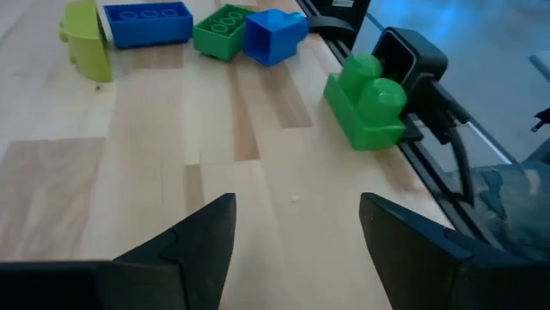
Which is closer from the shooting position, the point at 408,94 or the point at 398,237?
the point at 398,237

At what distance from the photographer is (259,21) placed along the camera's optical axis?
0.227 metres

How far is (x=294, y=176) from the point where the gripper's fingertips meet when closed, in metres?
0.054

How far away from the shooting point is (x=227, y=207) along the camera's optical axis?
0.090 meters

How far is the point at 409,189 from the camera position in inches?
6.66

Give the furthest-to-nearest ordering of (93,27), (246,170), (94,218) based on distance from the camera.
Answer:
(93,27)
(246,170)
(94,218)

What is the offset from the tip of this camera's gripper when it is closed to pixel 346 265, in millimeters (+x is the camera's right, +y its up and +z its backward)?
(23, -32, -22)

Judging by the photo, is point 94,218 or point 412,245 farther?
point 94,218

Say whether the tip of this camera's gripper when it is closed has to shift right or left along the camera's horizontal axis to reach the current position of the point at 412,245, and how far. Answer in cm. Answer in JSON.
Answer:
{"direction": "right", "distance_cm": 2.6}

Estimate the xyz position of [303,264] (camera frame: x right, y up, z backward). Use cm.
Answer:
(1.2, -5.0, -12.9)

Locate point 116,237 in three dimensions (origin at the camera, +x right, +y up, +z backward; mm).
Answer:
(-72, -36, -125)

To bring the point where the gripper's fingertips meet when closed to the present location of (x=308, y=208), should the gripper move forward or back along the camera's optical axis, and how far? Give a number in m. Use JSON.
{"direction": "forward", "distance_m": 0.040}

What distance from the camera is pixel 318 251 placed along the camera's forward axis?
134mm

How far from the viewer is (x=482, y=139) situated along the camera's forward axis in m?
1.590

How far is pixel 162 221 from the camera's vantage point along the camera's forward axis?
5.23 inches

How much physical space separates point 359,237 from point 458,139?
9.0 cm

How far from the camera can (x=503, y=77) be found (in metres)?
2.211

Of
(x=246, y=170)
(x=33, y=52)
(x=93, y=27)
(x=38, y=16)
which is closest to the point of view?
(x=246, y=170)

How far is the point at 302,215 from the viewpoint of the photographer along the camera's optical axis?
0.481ft

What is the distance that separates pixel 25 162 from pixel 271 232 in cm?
13.3

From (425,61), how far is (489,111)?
2131 millimetres

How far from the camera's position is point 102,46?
18.0 cm

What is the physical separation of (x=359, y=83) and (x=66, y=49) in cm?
22.5

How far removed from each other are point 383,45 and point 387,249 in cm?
16.3

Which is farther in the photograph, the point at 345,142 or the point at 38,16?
the point at 38,16

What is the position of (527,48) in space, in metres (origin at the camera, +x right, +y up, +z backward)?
(2.440, 1.060, -2.687)

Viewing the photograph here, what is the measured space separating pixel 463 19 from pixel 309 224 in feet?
12.609
